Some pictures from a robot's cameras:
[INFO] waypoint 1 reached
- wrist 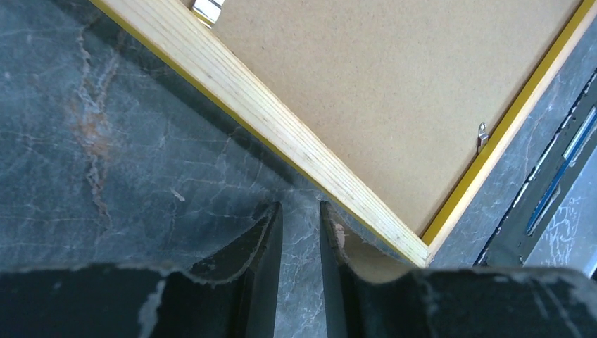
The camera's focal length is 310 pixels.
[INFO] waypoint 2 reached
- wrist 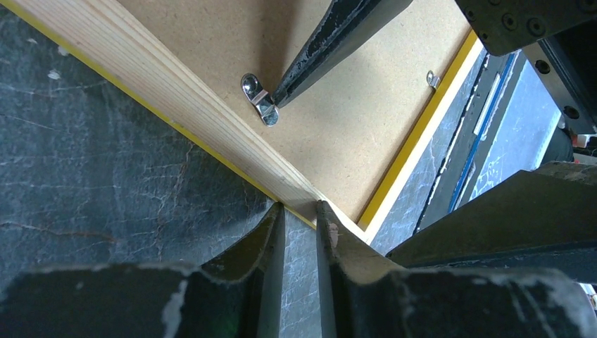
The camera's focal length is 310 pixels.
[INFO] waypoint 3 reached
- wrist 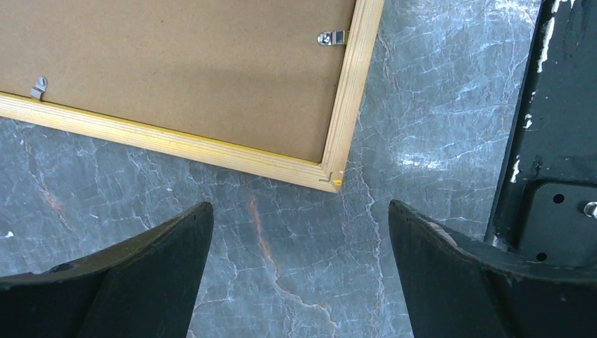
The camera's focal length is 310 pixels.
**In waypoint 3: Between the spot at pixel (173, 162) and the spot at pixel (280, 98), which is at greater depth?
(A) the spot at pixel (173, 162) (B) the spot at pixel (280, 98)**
A

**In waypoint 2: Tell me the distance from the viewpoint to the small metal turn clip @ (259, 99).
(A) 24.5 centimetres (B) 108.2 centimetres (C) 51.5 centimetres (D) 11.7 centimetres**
D

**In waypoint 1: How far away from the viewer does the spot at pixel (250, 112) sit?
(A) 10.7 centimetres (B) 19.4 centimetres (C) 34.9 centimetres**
A

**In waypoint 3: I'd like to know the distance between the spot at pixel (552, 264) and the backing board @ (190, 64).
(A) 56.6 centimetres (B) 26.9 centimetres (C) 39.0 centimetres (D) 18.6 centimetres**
B

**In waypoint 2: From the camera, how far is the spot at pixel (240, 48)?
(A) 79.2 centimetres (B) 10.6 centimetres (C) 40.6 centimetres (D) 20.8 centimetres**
B

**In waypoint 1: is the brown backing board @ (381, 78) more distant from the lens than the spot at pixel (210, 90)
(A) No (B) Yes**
B

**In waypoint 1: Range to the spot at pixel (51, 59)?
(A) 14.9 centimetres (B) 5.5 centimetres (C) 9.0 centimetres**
C

